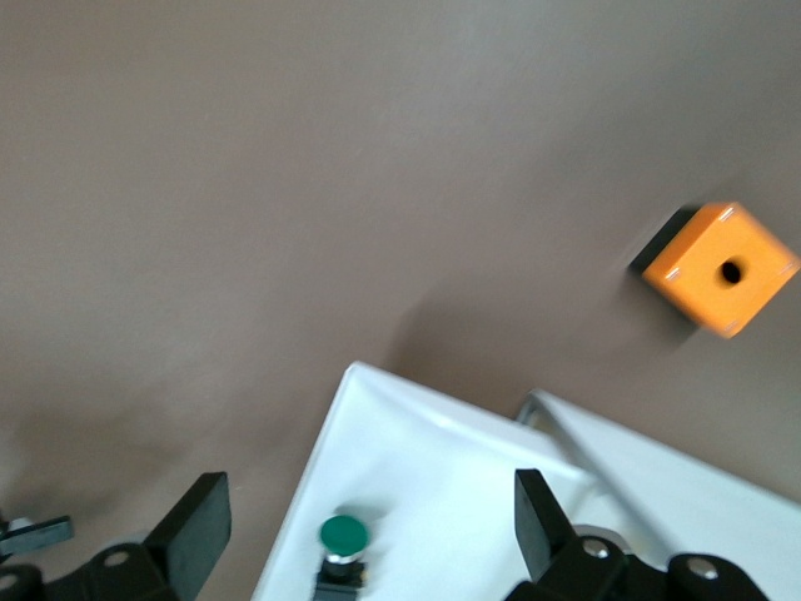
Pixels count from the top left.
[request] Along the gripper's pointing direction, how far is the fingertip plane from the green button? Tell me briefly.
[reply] Close to 18.0 centimeters.
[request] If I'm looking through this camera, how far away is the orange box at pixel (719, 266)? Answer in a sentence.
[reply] The depth is 36.8 centimeters.
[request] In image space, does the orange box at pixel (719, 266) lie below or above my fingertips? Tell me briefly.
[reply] The orange box at pixel (719, 266) appears above the fingertips in the photo.
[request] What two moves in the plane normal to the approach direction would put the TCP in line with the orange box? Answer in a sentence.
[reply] Move 25.4 centimeters to the right and 6.3 centimeters up to align with the orange box.
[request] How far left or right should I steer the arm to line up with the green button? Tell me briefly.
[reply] Should be 3.2 centimeters to the left.
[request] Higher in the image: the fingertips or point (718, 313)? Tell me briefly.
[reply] Point (718, 313) is higher in the image.
